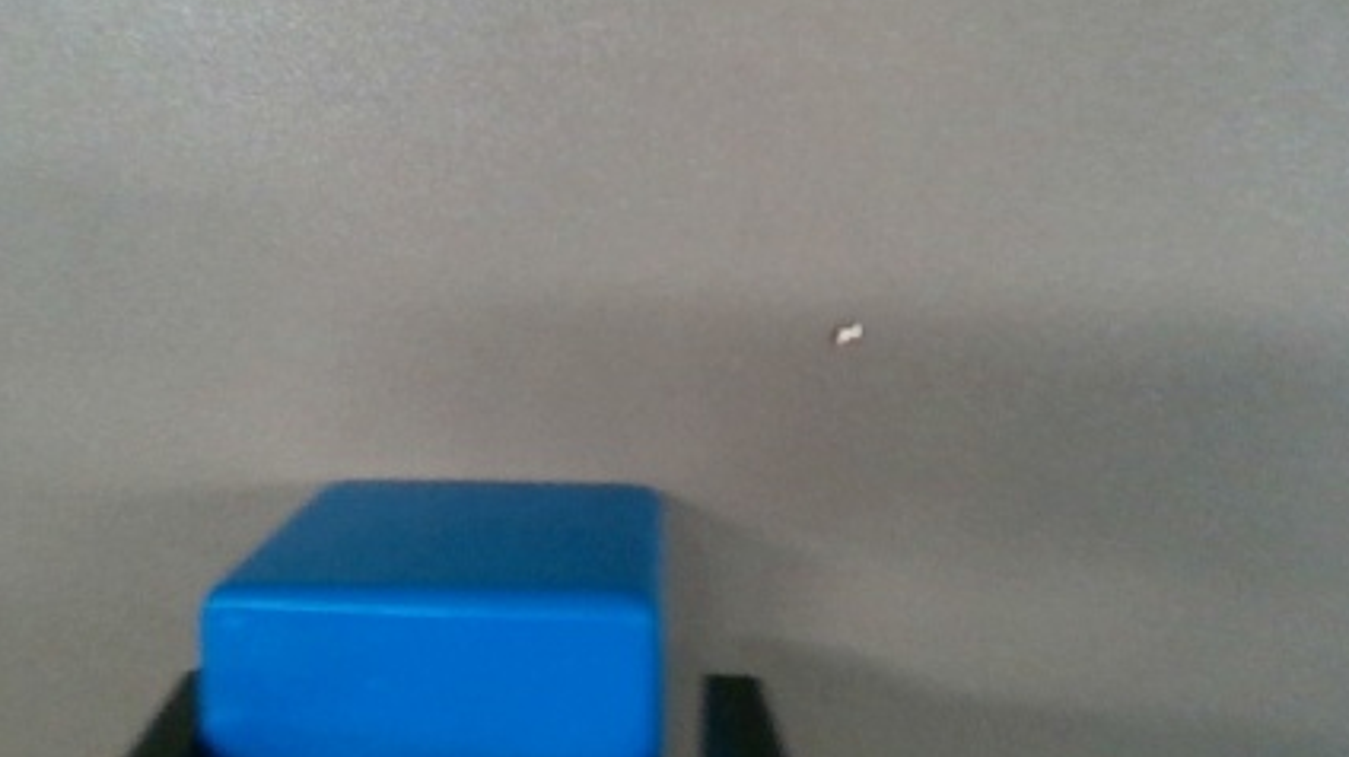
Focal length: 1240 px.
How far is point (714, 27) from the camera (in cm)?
16.7
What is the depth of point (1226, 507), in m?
0.168
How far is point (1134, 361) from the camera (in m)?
0.167
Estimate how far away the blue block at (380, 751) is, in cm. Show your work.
True size ≈ 4.7 cm
Endpoints: (209, 749), (661, 756)
Size in the image = √((661 − 209)² + (756 − 749)²) = 452 px
Distance = focal length × true size ÷ size in the image = 1240 × 4.7 ÷ 452 = 12.9 cm
